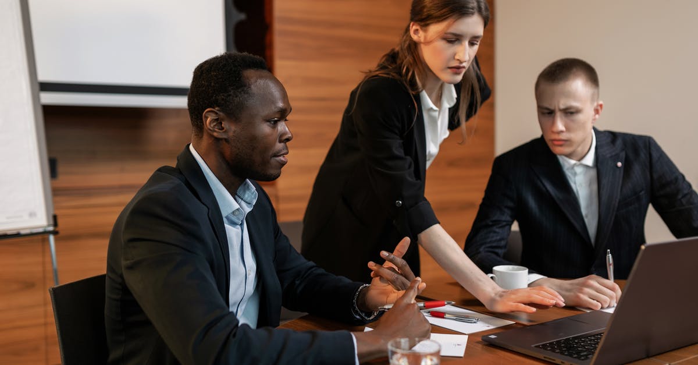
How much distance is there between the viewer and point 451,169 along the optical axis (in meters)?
3.96

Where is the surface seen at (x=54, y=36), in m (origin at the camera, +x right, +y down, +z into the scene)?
(-1.29, -0.64, 2.73)

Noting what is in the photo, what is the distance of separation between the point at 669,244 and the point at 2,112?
7.73 ft

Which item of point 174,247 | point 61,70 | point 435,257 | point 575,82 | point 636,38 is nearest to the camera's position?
point 174,247

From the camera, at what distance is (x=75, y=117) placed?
9.97 ft

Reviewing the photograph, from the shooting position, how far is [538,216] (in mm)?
2041

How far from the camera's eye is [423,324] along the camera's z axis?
3.78 ft

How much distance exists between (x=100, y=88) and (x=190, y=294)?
214cm

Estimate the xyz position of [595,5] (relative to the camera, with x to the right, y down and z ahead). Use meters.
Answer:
(1.38, -0.99, 3.46)

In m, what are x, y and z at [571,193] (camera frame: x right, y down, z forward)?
(0.72, 0.04, 2.01)

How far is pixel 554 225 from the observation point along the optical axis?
2018 mm

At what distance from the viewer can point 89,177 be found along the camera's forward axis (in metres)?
3.09

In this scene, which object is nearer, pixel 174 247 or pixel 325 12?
pixel 174 247

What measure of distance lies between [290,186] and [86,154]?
1.03m

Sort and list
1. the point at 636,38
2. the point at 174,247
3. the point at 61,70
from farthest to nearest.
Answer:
the point at 636,38 → the point at 61,70 → the point at 174,247

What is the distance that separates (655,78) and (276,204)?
6.77 feet

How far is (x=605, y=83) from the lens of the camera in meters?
3.44

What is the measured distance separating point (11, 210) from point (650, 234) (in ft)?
9.93

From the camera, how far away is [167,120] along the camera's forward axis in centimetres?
328

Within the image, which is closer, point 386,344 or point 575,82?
point 386,344

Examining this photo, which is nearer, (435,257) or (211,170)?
(211,170)

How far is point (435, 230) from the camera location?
1.57 meters

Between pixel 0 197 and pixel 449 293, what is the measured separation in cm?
179
